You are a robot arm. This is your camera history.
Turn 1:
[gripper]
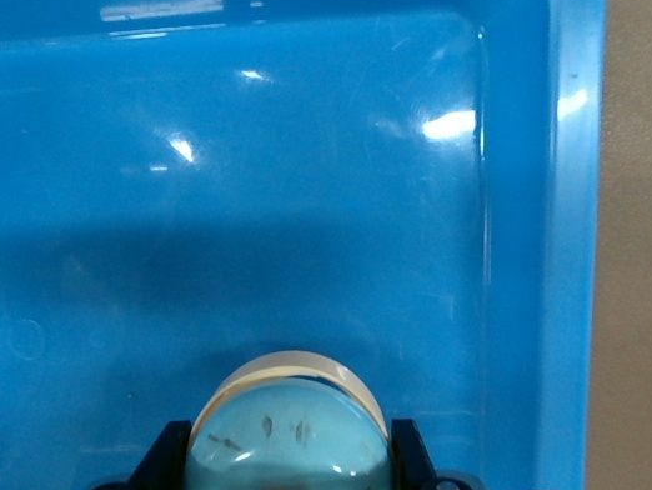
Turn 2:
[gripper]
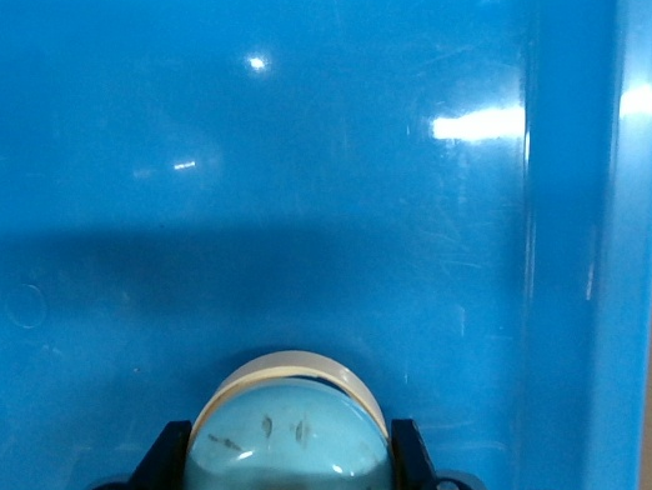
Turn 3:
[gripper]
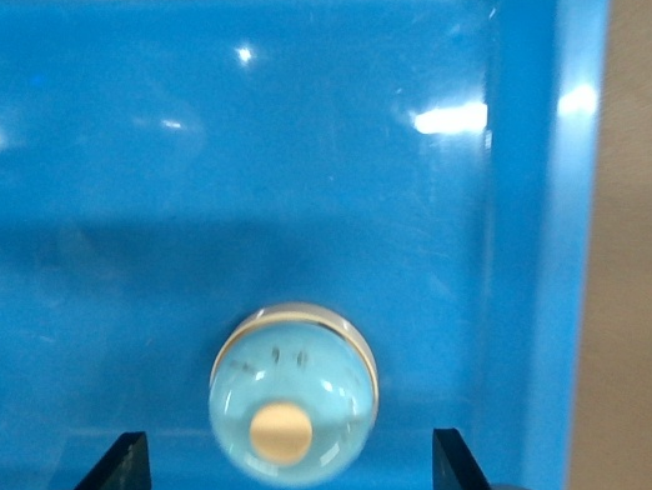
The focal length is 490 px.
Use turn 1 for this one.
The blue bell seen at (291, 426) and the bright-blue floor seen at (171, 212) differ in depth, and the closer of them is the blue bell.
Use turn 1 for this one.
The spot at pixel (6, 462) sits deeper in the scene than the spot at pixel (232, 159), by 2.5 cm.
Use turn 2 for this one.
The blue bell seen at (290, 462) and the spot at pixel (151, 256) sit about 8.7 cm from each other.
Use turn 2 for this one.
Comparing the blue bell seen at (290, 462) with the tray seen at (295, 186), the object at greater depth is the tray.
